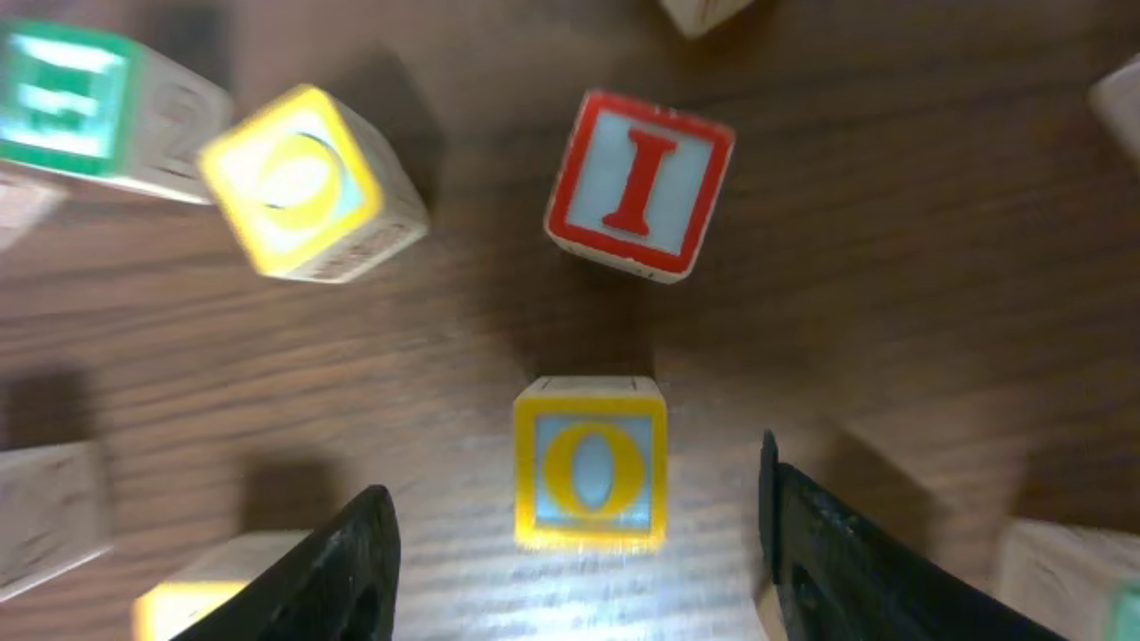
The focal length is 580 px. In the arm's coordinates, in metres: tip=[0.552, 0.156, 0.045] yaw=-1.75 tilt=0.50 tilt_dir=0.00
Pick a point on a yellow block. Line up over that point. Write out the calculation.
Yellow block: pixel (592, 433)
Going straight down, the gripper lands at: (571, 505)
Offset right in the picture ≈ 0.004 m
Offset up in the picture ≈ 0.014 m
Picture right, in the arm's axes = (cos(yaw), sin(yaw)) = (cos(-1.75), sin(-1.75)) = (-0.178, -0.984)
Picture up, in the arm's axes = (-sin(yaw), cos(yaw)) = (0.984, -0.178)
Move = offset right * picture right + offset up * picture up = 0.004 * (-0.178, -0.984) + 0.014 * (0.984, -0.178) = (0.013, -0.006) m
Target = tip + move = (0.552, 0.156) + (0.013, -0.006) = (0.565, 0.150) m
Distance to move = sqrt(0.013^2 + (-0.006)^2) = 0.014 m
Lined up before the move (within 0.02 m)? 0.014 < 0.02, so yes
